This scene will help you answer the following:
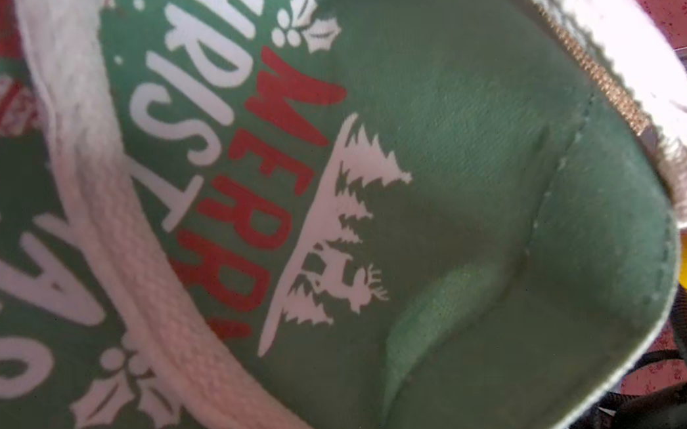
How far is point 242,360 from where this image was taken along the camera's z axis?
0.121 m

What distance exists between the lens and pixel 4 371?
0.098m

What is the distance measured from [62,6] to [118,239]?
4.8 cm

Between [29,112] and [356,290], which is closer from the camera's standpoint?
[29,112]

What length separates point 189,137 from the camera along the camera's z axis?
0.124 m

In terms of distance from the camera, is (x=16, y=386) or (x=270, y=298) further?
(x=270, y=298)

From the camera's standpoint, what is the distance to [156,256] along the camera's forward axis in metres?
0.115

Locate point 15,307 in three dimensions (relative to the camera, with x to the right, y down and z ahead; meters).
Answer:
(-0.071, 0.020, 0.101)

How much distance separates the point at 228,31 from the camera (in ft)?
0.417

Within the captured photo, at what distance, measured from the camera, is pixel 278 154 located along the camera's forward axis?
0.438 ft

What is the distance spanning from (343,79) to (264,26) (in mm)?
25

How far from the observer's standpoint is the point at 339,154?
0.439 ft

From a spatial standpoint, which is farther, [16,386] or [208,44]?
[208,44]

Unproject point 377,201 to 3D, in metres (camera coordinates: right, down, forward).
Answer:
(0.010, -0.003, 0.129)

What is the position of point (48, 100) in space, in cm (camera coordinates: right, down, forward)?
(-6.3, -2.3, 10.2)

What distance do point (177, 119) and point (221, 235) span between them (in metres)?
0.031

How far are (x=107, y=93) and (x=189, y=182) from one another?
1.04 inches

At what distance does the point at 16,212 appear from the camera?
4.04 inches

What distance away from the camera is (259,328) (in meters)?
0.125

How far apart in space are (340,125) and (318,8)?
0.103 feet

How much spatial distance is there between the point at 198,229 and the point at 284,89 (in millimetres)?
45
